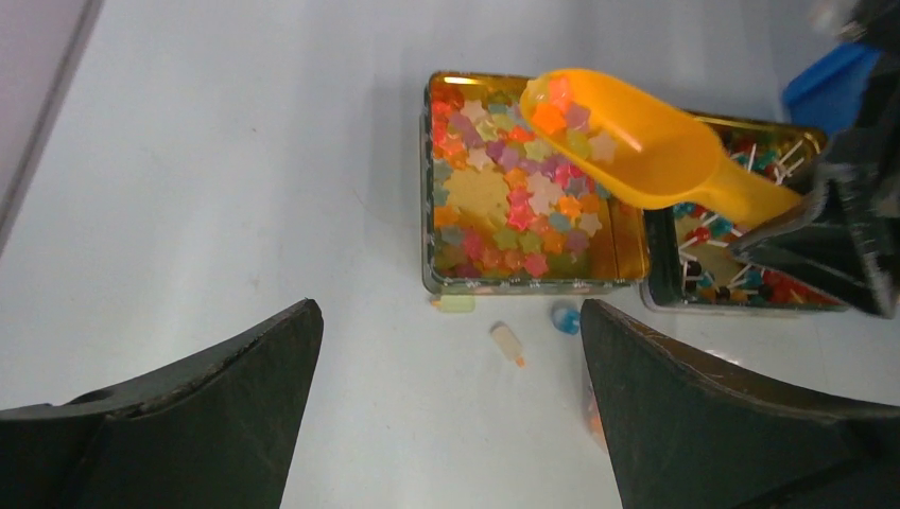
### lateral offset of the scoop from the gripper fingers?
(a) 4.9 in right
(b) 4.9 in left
(a) 4.9 in right

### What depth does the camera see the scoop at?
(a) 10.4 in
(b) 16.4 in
(a) 10.4 in

